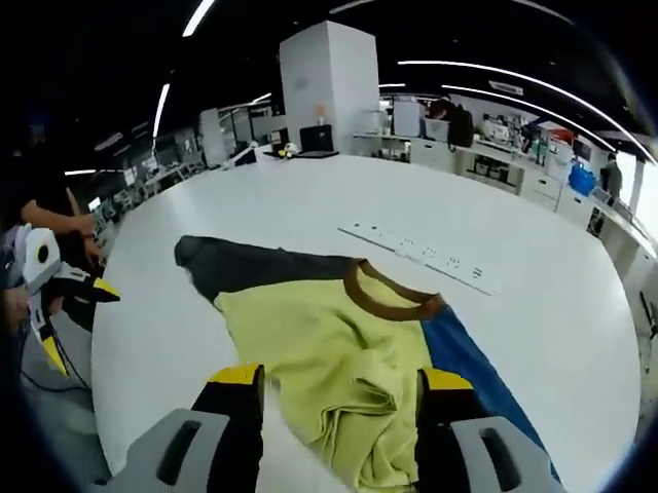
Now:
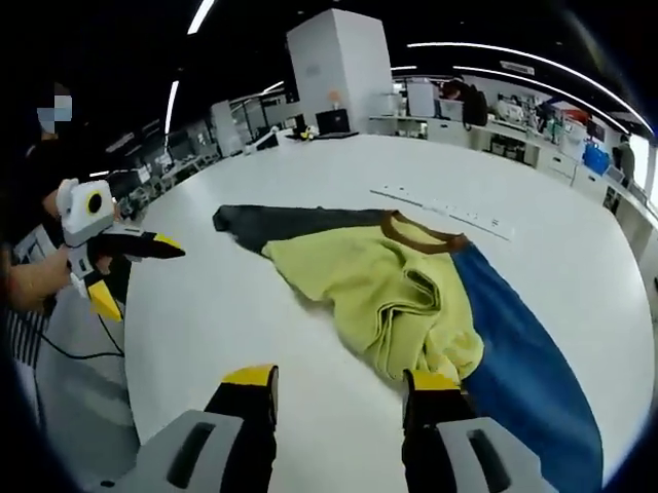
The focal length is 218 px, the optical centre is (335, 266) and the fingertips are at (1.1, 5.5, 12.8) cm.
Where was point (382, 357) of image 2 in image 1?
[326, 456]
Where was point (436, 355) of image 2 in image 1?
[383, 466]
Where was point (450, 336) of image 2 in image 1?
[404, 441]
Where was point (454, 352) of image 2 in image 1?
[407, 459]
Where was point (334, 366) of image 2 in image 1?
[278, 450]
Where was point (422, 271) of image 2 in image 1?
[372, 380]
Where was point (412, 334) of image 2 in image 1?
[360, 438]
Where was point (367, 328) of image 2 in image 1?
[312, 421]
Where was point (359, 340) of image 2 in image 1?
[303, 432]
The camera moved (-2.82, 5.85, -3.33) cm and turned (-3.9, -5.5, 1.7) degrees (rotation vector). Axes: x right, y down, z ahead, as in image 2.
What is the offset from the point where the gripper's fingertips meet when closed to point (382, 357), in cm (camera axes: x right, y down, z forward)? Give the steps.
Match in image 1: (326, 456)
Lens distortion: too large to triangulate
Depth ≈ 16.0 cm
Right of the camera ≈ 3.7 cm
Down from the camera ≈ 7.2 cm
Offset = (right, down, depth) − fingertips = (3.7, 7.2, 16.0) − (1.1, 5.5, 12.8) = (2.6, 1.7, 3.2) cm
Between the fingers? no
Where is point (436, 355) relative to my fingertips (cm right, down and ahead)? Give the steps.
Match in image 1: (383, 466)
Lens distortion: too large to triangulate
Depth ≈ 14.3 cm
Right of the camera ≈ 7.6 cm
Down from the camera ≈ 6.8 cm
Offset = (right, down, depth) − fingertips = (7.6, 6.8, 14.3) − (1.1, 5.5, 12.8) = (6.5, 1.3, 1.5) cm
Between the fingers? no
